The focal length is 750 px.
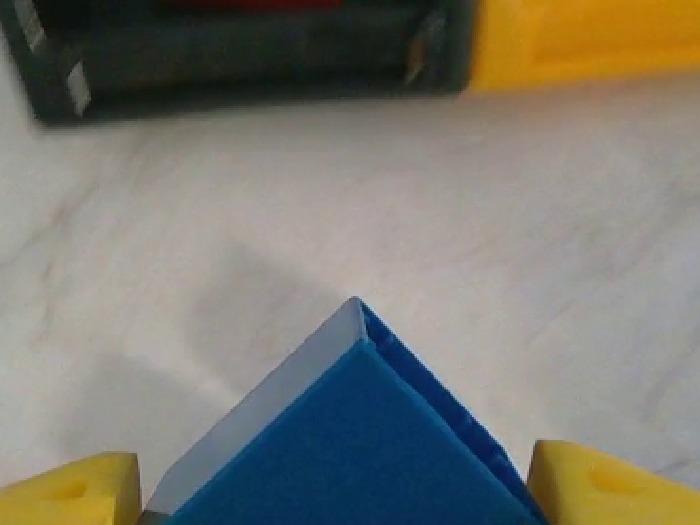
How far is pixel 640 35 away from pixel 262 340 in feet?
0.45

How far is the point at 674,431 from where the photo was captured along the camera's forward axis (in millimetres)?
232

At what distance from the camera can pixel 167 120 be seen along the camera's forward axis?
229 millimetres

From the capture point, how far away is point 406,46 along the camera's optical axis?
197mm

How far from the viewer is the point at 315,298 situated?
8.96 inches

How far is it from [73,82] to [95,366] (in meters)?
0.08

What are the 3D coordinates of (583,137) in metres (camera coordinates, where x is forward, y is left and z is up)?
(0.238, -0.074, 0.040)

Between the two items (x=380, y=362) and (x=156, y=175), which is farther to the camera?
(x=156, y=175)

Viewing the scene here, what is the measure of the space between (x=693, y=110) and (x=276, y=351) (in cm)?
15.5

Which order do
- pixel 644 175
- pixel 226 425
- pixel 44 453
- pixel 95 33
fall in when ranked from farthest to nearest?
pixel 644 175 > pixel 44 453 > pixel 95 33 > pixel 226 425

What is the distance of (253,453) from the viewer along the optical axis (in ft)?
0.26

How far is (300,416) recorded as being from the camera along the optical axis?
79 mm

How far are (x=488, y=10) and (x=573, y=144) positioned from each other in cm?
6.7

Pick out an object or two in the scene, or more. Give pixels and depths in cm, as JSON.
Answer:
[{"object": "black bin", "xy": [241, 71], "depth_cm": 19.7}, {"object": "blue brick", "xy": [346, 516], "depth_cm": 8.0}, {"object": "yellow bin", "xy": [659, 23], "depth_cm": 20.0}]

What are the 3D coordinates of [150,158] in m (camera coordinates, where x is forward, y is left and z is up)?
(0.228, 0.062, 0.032)

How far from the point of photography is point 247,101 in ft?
0.67

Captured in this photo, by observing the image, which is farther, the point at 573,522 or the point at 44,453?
the point at 44,453

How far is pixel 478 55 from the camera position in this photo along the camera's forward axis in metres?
0.20
